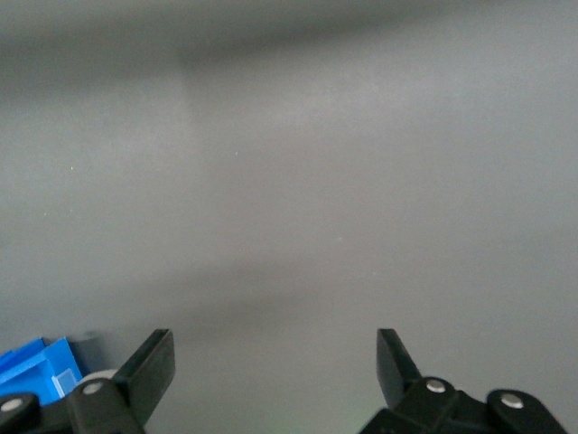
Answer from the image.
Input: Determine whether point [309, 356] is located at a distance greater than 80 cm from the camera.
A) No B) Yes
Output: A
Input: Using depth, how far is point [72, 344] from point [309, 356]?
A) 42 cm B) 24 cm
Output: A
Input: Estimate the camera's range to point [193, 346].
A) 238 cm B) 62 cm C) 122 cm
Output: B
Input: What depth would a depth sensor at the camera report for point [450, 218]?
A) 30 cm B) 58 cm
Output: B
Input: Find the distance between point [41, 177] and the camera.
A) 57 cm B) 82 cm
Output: A
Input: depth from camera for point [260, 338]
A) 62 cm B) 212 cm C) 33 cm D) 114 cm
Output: A
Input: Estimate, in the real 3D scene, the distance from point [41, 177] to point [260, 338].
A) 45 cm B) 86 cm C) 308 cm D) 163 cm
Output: A
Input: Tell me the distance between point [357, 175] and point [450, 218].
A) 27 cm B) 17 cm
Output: B
